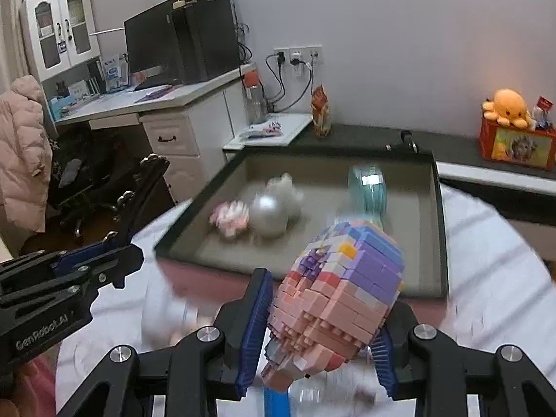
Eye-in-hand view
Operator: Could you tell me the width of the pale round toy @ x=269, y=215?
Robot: 45 millimetres.
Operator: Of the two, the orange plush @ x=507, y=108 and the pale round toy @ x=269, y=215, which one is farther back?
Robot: The orange plush.
